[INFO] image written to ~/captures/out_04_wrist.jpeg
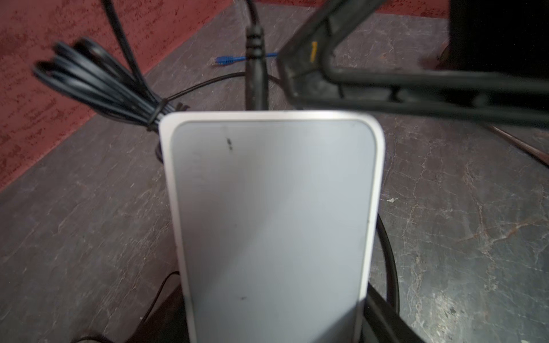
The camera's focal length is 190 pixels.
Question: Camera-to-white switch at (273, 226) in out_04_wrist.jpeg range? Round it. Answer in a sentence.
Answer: I'd estimate 7 centimetres.

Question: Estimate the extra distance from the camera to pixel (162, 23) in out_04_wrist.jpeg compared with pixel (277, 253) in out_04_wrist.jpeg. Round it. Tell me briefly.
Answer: 38 centimetres farther.

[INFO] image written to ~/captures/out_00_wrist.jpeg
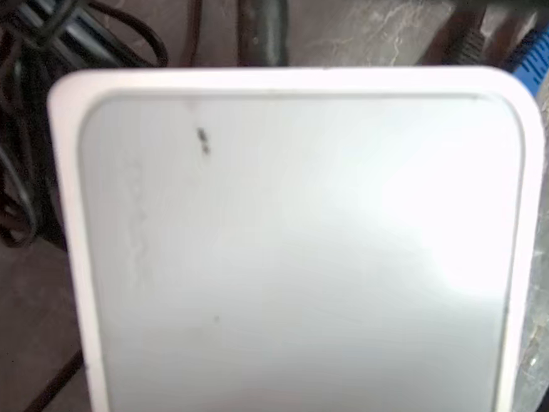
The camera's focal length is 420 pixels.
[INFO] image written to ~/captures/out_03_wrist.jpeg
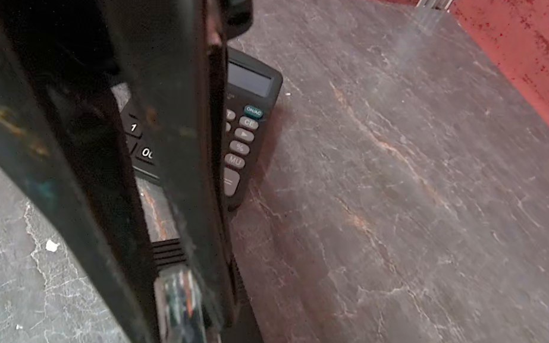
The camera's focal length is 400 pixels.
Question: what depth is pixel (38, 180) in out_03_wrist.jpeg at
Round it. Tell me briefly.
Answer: Close to 7 centimetres.

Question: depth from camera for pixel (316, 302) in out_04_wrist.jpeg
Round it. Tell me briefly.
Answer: 7 centimetres, roughly.

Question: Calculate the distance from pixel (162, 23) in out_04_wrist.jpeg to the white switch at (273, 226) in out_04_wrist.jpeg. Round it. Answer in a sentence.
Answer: The distance is about 57 centimetres.

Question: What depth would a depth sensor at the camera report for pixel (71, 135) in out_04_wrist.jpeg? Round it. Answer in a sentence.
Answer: Pixel (71, 135) in out_04_wrist.jpeg sits about 36 centimetres away.

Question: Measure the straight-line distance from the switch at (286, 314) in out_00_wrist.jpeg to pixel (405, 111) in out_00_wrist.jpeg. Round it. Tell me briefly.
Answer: About 3 centimetres, straight-line.

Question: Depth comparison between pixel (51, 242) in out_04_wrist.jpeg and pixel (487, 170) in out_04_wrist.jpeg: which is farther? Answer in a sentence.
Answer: Pixel (51, 242) in out_04_wrist.jpeg is further.

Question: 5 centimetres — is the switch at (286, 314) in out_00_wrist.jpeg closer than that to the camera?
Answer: no

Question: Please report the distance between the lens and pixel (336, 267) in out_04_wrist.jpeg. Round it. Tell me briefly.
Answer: Close to 7 centimetres.

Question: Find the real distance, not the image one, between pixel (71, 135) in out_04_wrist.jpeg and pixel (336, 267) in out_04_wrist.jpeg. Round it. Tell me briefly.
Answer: Close to 50 centimetres.

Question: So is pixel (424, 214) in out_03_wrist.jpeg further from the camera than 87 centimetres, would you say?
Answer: no

